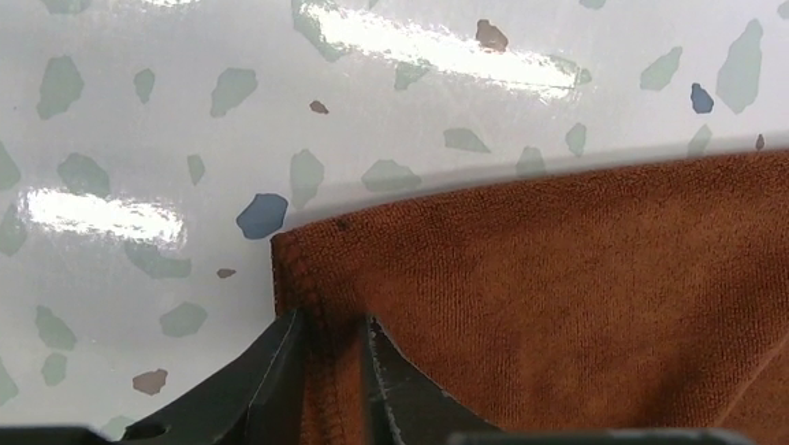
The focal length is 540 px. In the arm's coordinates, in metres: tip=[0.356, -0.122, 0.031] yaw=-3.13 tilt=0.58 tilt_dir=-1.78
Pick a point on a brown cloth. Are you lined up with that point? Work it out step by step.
Brown cloth: at (607, 299)
Where the gripper would land: (326, 302)
Offset right in the picture ≈ 0.094 m
Offset up in the picture ≈ -0.005 m
Picture right, in the arm's axes = (cos(yaw), sin(yaw)) = (cos(-3.13), sin(-3.13)) = (-1.000, -0.012)
Picture up, in the arm's axes = (-sin(yaw), cos(yaw)) = (0.012, -1.000)
Move = offset right × picture right + offset up × picture up = 0.094 × (-1.000, -0.012) + (-0.005) × (0.012, -1.000) = (-0.094, 0.004) m
New position = tip + move = (0.356, -0.122) + (-0.094, 0.004) = (0.262, -0.118) m
Distance to move = √((-0.094)² + 0.004²) = 0.094 m
Lined up (within 0.02 m)? 0.094 ≥ 0.02, so no
